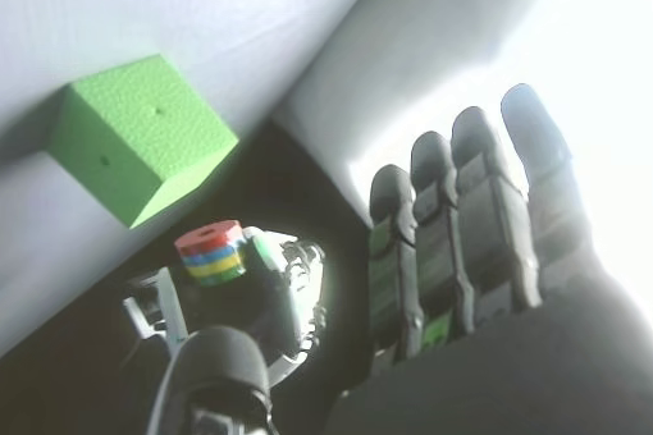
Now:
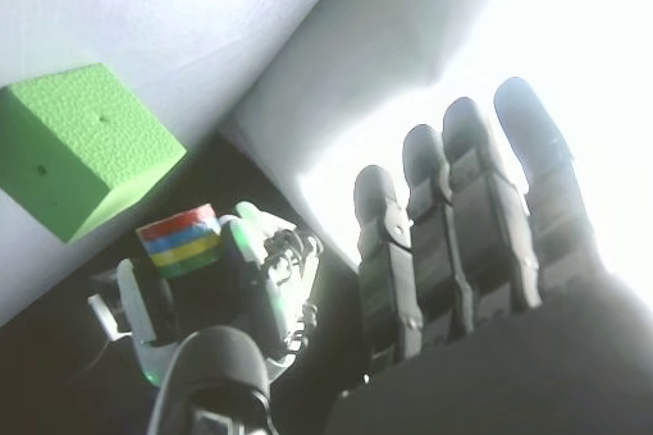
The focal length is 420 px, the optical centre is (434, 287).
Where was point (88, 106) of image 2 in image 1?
[145, 99]
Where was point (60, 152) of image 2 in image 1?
[119, 146]
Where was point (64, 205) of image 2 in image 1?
[124, 198]
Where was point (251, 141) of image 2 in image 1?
[305, 126]
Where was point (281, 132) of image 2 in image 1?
[334, 117]
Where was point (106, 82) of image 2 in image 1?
[163, 72]
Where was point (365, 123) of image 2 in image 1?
[419, 106]
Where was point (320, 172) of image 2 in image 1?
[372, 157]
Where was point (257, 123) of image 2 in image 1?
[311, 108]
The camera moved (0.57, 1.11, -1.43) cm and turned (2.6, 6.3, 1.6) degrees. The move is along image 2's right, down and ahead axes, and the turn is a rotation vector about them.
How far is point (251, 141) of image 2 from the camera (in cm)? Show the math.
Same point in image 1: (305, 126)
Lens distortion: small
With the camera's turn undone = (305, 126) rotated by (-2.6, -6.3, -1.6) degrees = (251, 146)
Shift in y = 146 - 141 = 5 px, too small to triangulate
Depth: about 54.0 cm
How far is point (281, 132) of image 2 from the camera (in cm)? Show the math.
Same point in image 1: (334, 117)
Lens distortion: small
With the camera's turn undone = (334, 117) rotated by (-2.6, -6.3, -1.6) degrees = (281, 137)
Shift in y = 137 - 132 = 5 px, too small to triangulate
Depth: about 51.9 cm
